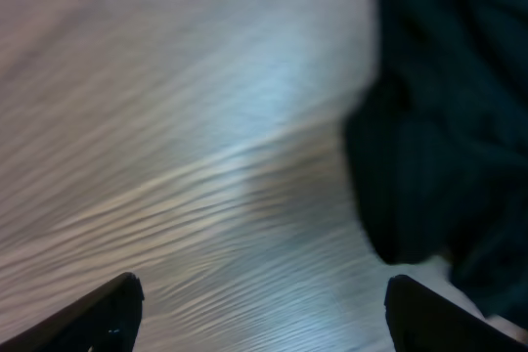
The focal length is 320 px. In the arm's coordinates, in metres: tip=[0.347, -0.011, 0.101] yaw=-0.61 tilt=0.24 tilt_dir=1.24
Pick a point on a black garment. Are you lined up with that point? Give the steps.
Black garment: at (464, 171)
Spot straight below the gripper: (276, 194)
Gap right in the picture ~ 0.113 m
Gap up in the picture ~ 0.018 m
Picture right, in the arm's axes = (cos(yaw), sin(yaw)) = (cos(-0.61), sin(-0.61)) = (0.820, -0.573)
Picture up, in the arm's axes = (-sin(yaw), cos(yaw)) = (0.573, 0.820)
Move = gap right * picture right + gap up * picture up = 0.113 * (0.820, -0.573) + 0.018 * (0.573, 0.820) = (0.103, -0.050) m
Target = tip + move = (0.347, -0.011) + (0.103, -0.050) = (0.450, -0.061) m
Length of the move = sqrt(0.103**2 + (-0.050)**2) = 0.114 m
Lined up (within 0.02 m)? 0.114 >= 0.02, so no
